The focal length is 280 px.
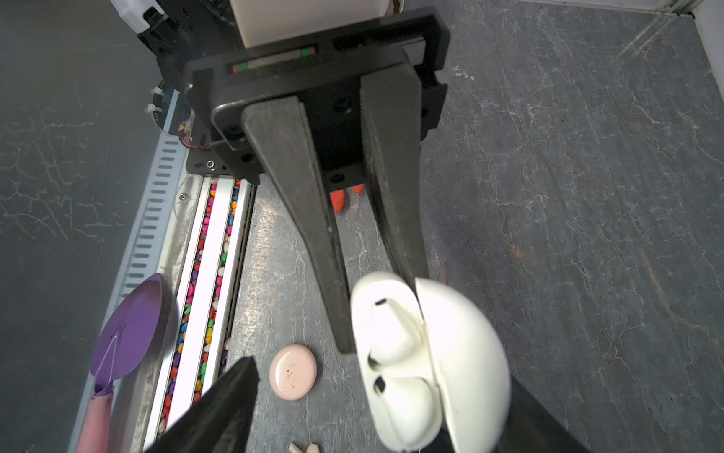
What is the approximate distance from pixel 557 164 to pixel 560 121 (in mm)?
70

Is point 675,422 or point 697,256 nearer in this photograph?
point 675,422

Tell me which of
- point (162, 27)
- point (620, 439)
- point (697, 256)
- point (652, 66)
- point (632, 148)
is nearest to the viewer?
point (162, 27)

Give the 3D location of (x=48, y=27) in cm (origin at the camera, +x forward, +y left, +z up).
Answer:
(41.2, 47.0, 27.9)

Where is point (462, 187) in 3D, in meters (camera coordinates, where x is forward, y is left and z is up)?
(0.379, -0.137, 0.050)

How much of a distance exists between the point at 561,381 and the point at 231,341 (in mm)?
377

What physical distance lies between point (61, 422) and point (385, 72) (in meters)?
0.447

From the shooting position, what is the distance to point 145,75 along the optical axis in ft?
1.313

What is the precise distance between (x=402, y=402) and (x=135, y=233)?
0.399 metres

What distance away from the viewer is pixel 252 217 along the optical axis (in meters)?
0.372

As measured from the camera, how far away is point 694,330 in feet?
1.135

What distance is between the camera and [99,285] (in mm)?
333

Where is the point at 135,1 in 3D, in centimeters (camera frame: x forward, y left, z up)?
(23.3, 19.4, 18.0)

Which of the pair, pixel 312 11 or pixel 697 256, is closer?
pixel 312 11

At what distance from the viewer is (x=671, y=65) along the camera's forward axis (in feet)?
1.470

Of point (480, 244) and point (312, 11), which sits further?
point (480, 244)

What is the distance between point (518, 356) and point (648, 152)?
1.145 ft

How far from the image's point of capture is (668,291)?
0.356 metres

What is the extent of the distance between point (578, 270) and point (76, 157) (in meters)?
0.662

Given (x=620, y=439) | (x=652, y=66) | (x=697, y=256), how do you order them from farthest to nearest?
(x=652, y=66)
(x=697, y=256)
(x=620, y=439)

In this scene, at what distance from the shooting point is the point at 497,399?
0.070 meters

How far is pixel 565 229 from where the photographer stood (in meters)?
0.371

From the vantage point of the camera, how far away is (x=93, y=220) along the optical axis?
0.350 metres
